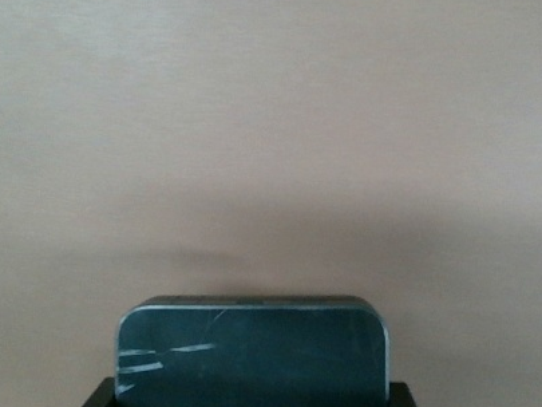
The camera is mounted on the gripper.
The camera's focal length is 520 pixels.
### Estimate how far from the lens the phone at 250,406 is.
Its depth is about 13.5 centimetres.

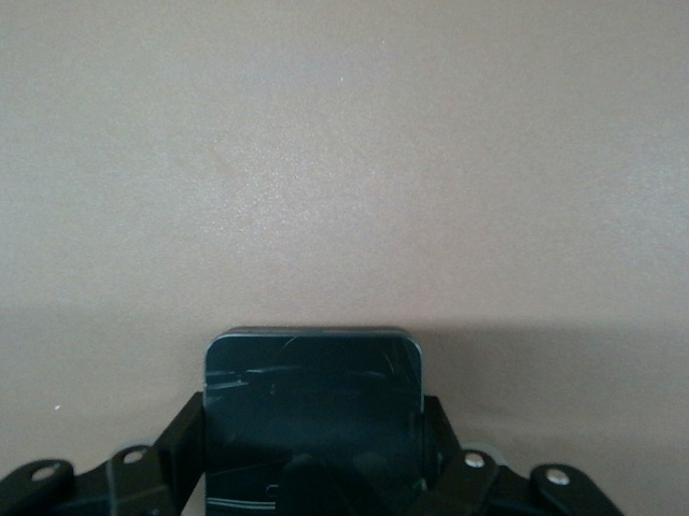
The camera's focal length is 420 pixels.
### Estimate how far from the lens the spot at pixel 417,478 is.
Its depth is about 13.2 centimetres.

